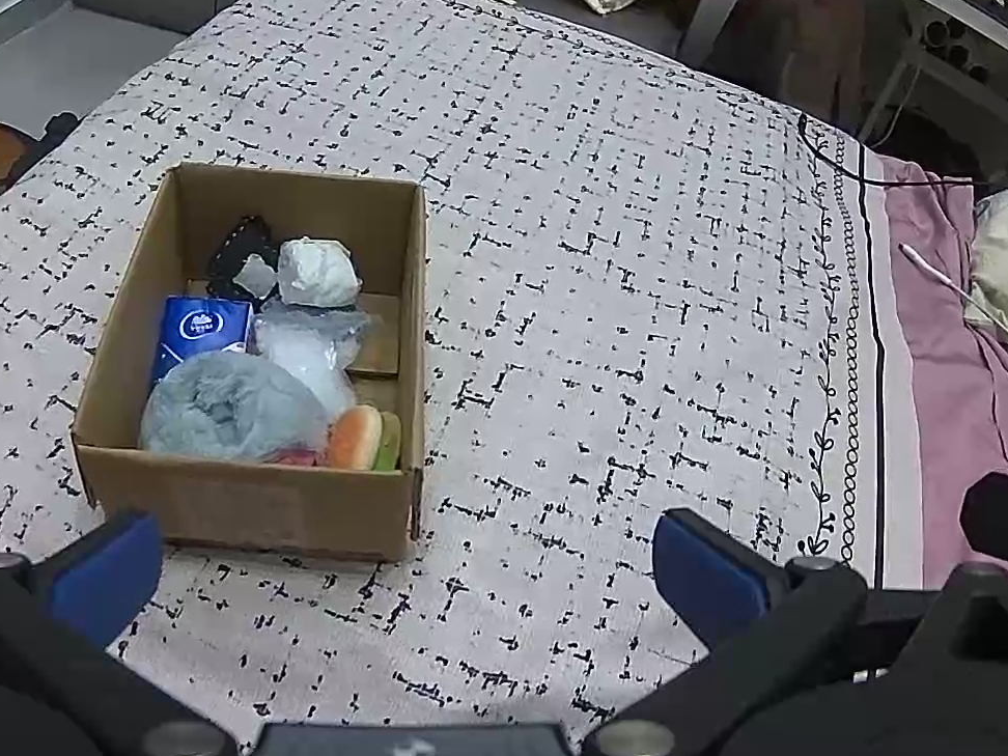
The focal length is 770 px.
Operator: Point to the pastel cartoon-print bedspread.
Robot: I can't find the pastel cartoon-print bedspread in this picture.
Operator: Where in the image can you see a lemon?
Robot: I can't tell, because I don't see any lemon.
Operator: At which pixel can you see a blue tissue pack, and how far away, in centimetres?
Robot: (201,331), 43.3 cm
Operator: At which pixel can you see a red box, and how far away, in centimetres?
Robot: The camera can't see the red box from here.
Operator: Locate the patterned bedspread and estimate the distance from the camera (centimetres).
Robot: (626,284), 54.0 cm
